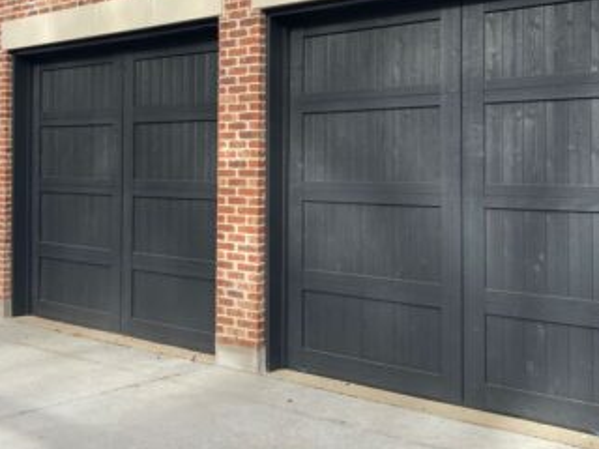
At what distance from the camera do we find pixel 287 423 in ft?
18.3

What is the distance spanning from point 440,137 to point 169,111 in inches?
111

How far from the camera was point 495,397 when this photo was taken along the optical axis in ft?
18.9

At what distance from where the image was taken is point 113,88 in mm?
8183

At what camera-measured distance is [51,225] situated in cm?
896

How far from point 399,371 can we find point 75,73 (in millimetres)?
4647

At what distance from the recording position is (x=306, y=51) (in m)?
6.65

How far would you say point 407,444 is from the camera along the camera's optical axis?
5.20m

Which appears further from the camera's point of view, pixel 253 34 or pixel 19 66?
pixel 19 66

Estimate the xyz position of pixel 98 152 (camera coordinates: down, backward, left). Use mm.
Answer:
(-719, -8376, 2010)

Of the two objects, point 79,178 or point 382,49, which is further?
point 79,178

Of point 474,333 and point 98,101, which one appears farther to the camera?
point 98,101

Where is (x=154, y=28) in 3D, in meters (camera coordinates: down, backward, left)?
(-1.75, -7.46, 1.30)

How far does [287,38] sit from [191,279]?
2298mm

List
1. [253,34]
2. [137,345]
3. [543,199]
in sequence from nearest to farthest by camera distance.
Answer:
1. [543,199]
2. [253,34]
3. [137,345]

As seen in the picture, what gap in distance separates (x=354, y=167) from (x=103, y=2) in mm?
3154

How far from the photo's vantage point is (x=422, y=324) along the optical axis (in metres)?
6.07

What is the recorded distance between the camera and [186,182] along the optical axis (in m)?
7.53

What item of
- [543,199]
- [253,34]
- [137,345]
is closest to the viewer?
[543,199]

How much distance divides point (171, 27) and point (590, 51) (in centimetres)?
367

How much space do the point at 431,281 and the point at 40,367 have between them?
3286 millimetres

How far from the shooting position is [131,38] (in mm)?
7809

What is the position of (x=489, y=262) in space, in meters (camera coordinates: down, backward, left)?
(0.25, -5.74, -1.26)
